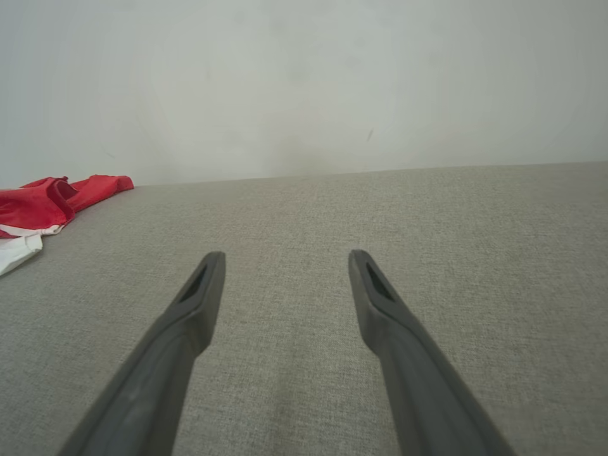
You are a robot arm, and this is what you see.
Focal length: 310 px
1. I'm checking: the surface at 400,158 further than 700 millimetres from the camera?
No.
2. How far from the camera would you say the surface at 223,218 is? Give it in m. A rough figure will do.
About 0.33 metres.
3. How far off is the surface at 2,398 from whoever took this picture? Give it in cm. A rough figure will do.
About 19 centimetres.
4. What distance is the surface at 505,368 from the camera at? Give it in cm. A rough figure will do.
About 16 centimetres.
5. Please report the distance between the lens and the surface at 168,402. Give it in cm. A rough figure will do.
About 6 centimetres.
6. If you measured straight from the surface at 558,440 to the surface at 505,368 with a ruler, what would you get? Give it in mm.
About 35 millimetres.
